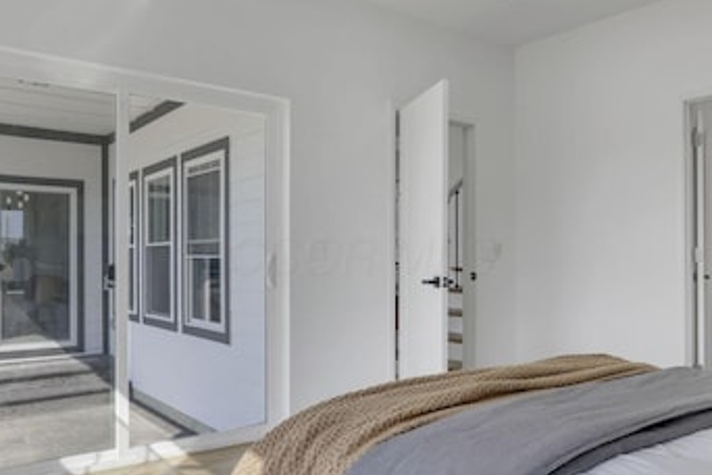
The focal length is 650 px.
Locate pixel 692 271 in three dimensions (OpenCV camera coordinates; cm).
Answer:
(213, 22, 410)

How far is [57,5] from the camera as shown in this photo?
3.13 meters

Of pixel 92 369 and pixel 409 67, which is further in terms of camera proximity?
pixel 409 67

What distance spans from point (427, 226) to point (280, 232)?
0.88 m

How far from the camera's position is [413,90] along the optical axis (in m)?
4.46

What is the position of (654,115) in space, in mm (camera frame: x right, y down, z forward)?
(1943, -788, 4242)

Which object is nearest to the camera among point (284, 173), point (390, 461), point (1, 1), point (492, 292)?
point (390, 461)

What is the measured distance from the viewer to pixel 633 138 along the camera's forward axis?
4.35 meters

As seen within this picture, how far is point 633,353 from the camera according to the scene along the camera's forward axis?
14.0ft

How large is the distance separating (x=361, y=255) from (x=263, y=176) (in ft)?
2.60

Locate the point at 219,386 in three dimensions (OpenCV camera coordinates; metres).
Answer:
(-0.82, 0.90, 3.90)

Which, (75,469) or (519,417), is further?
(75,469)

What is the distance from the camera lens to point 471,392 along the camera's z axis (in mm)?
1829

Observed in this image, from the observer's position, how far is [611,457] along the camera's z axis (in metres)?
1.40

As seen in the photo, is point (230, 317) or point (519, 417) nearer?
point (519, 417)

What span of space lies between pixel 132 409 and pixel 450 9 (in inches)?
124

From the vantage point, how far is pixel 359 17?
4220 mm

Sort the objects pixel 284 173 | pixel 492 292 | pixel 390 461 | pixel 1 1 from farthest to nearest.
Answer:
pixel 492 292, pixel 284 173, pixel 1 1, pixel 390 461

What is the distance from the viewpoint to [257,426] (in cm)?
383

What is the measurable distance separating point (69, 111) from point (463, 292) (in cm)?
288

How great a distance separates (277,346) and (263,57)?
1693 mm

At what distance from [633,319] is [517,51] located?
2.23 m

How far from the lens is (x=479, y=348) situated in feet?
15.5
